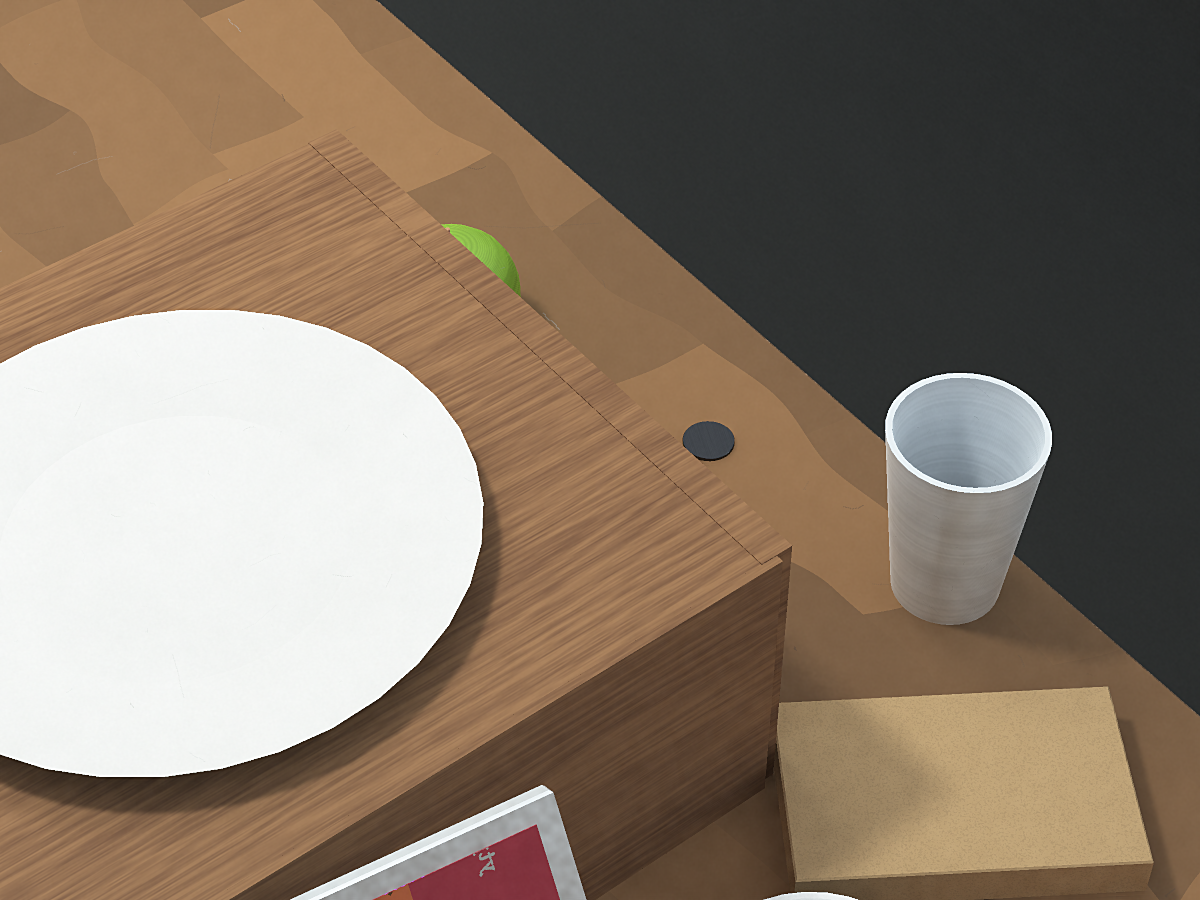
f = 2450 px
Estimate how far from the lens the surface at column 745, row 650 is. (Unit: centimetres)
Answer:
The camera is 96.4 centimetres from the surface at column 745, row 650.
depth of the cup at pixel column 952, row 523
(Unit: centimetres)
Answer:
Maybe 104.9 centimetres.
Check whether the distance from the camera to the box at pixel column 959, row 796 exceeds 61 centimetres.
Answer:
Yes.
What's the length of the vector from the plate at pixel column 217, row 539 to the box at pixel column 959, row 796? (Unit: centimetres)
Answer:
They're about 32.6 centimetres apart.
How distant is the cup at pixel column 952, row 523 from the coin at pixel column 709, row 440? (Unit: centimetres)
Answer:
I'd say 17.3 centimetres.
